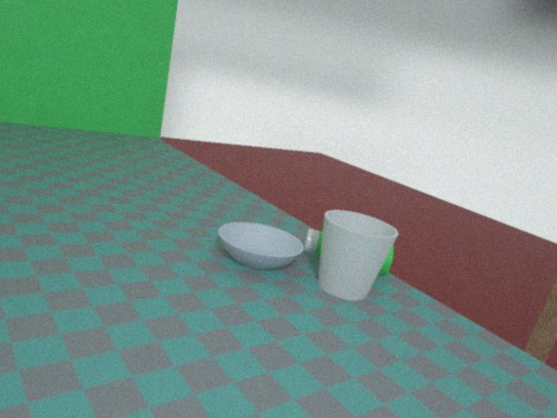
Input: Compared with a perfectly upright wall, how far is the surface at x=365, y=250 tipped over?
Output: Around 9 deg.
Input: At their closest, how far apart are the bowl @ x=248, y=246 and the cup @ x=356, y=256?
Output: Around 2.2 centimeters.
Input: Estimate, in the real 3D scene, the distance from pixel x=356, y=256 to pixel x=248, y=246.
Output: Around 15.1 centimeters.
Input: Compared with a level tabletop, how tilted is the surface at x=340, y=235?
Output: Around 81 deg.
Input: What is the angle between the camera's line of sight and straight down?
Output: Around 74 deg.
